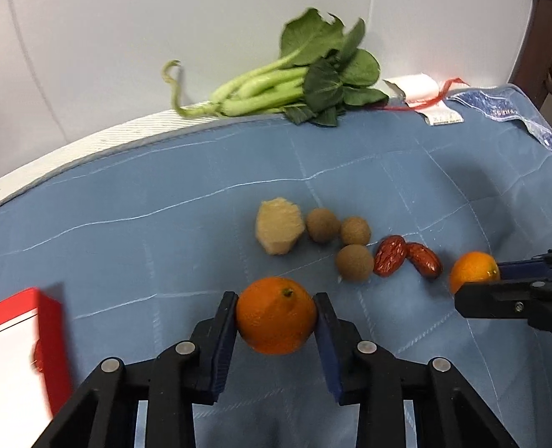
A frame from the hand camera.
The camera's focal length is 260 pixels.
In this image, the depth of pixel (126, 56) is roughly 18 cm.
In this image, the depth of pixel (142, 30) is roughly 17 cm.
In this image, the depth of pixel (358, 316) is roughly 14 cm.
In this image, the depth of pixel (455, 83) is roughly 27 cm.
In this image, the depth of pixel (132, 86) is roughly 21 cm.
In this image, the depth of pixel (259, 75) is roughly 22 cm.
